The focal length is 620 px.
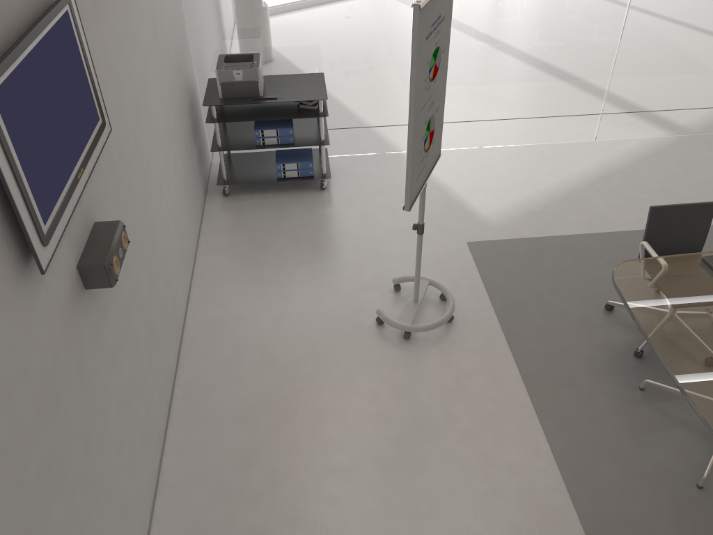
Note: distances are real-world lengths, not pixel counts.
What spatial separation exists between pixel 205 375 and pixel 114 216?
1315mm

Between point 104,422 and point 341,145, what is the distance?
391 centimetres

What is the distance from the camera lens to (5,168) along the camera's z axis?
68.2 inches

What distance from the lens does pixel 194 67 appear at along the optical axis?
532cm

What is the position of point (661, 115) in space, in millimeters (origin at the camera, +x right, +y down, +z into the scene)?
(2972, -1481, 6011)

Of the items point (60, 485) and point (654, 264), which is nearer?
point (60, 485)

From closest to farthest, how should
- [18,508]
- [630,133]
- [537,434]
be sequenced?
1. [18,508]
2. [537,434]
3. [630,133]

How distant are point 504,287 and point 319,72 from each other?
2.47 meters

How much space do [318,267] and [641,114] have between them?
3.66 meters

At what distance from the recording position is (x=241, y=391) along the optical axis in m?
3.68

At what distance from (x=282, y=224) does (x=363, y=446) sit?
223cm

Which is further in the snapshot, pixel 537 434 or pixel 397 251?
pixel 397 251

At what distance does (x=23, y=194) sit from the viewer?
1814 millimetres

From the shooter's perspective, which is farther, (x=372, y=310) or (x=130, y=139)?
(x=372, y=310)

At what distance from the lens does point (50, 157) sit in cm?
204

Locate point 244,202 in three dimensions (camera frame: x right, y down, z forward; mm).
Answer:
(-961, -560, 5311)

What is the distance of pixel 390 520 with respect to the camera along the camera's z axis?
119 inches

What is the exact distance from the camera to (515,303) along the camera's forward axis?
14.0ft

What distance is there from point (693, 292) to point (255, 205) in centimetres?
339

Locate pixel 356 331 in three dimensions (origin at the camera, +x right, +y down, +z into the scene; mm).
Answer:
(-2, 420, 4068)

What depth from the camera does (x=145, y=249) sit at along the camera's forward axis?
3318mm

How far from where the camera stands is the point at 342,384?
3712mm

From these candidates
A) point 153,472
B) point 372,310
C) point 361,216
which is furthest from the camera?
point 361,216
